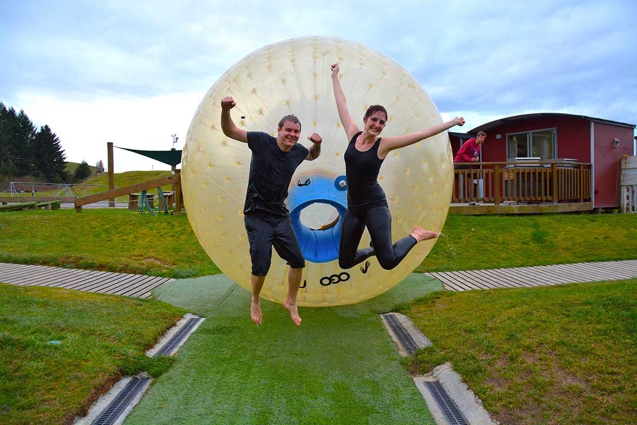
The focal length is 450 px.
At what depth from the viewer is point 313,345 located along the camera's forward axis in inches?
178

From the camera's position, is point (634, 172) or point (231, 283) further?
point (634, 172)

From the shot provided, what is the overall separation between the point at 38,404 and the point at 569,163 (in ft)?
47.8

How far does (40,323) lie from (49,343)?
0.63 m

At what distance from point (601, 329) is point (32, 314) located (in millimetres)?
5574

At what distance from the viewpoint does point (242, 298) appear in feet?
20.5

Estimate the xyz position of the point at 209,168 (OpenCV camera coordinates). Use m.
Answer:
(-0.98, -0.40, 4.09)

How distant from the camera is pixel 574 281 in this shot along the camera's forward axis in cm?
716

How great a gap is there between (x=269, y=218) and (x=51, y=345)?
7.60 feet

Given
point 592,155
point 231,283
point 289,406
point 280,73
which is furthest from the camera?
point 592,155

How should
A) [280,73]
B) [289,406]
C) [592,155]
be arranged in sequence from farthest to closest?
[592,155] > [280,73] > [289,406]

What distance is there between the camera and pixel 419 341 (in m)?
4.61

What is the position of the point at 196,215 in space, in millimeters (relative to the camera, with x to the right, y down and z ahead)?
(-1172, 25, 4336)

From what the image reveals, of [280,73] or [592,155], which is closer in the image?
[280,73]

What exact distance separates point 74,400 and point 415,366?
274 cm

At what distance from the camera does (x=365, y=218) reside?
11.6 feet

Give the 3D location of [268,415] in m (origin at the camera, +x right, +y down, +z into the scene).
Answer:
(-0.35, 1.43, 3.19)

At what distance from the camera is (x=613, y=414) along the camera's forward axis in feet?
9.67

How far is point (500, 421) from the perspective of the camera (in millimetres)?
3070

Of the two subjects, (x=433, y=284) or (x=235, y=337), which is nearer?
(x=235, y=337)

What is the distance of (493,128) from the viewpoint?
1723 centimetres

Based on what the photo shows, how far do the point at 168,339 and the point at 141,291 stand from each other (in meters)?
2.42

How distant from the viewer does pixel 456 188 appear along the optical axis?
1431 centimetres
